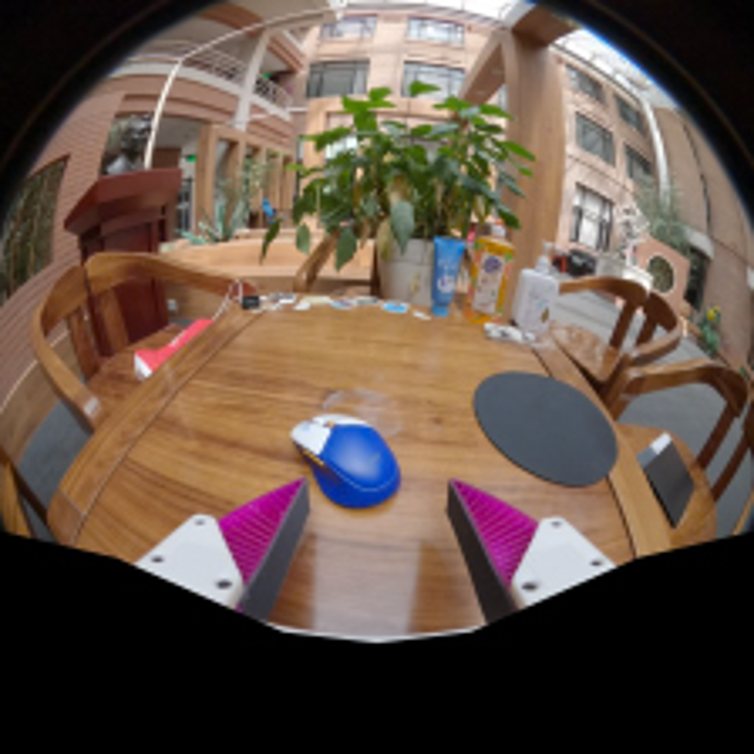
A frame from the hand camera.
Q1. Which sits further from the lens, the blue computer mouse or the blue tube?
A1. the blue tube

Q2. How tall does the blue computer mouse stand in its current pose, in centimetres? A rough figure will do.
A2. ~4cm

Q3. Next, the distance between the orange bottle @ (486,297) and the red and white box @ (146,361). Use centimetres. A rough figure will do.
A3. ~77cm

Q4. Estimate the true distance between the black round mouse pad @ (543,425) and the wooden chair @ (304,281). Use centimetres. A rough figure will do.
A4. ~80cm

